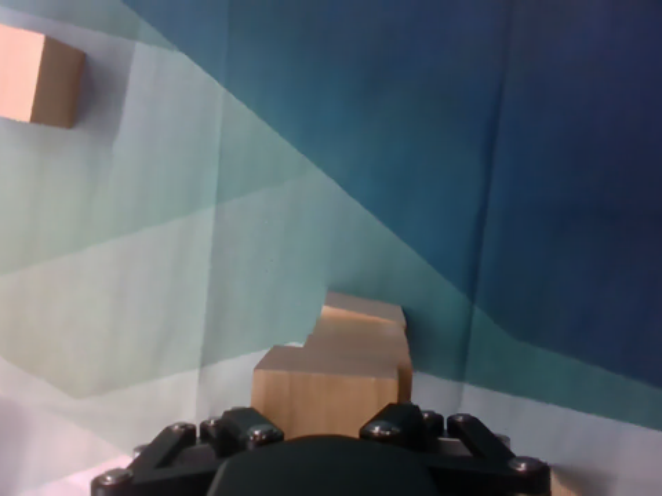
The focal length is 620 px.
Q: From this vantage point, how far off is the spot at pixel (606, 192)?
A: 0.465 meters
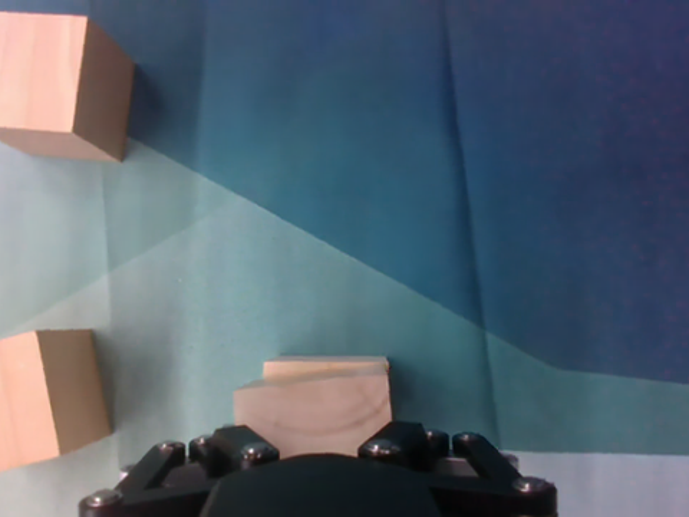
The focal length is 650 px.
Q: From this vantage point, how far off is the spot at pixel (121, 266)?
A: 0.368 meters
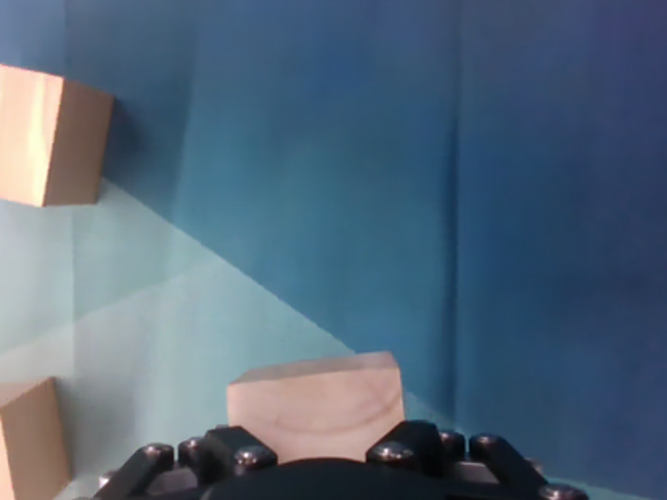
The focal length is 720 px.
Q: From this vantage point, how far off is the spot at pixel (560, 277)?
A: 0.379 meters
